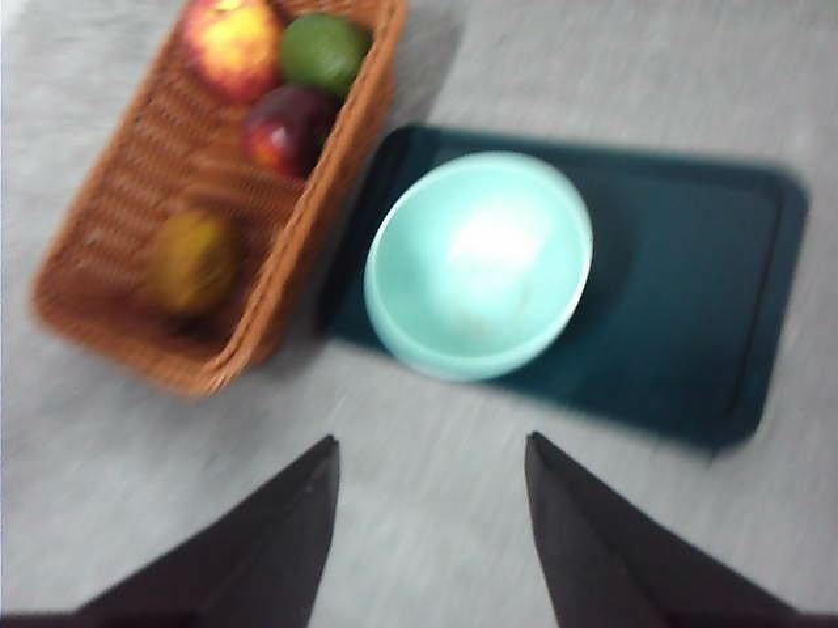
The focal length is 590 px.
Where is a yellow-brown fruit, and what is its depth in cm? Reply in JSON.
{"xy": [194, 262], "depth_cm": 37.9}
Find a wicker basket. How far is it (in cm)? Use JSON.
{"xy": [309, 209], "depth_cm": 35.9}
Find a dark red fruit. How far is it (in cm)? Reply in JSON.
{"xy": [291, 131], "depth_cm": 37.9}
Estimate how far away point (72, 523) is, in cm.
40.5
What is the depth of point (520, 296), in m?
0.351
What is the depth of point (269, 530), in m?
0.084
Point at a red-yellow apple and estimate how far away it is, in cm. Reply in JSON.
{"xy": [233, 43], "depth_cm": 41.3}
